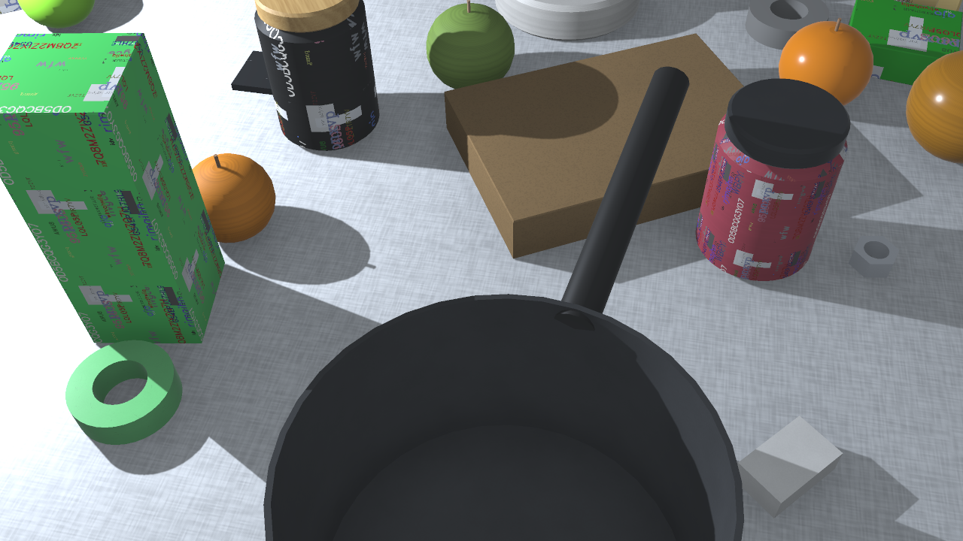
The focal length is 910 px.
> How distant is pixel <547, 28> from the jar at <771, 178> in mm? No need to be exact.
317
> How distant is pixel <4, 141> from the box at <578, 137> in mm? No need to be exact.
366
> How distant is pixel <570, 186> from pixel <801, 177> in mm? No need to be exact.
153
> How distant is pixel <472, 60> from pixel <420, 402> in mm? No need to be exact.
314
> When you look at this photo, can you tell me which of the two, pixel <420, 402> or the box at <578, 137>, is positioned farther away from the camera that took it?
box at <578, 137>
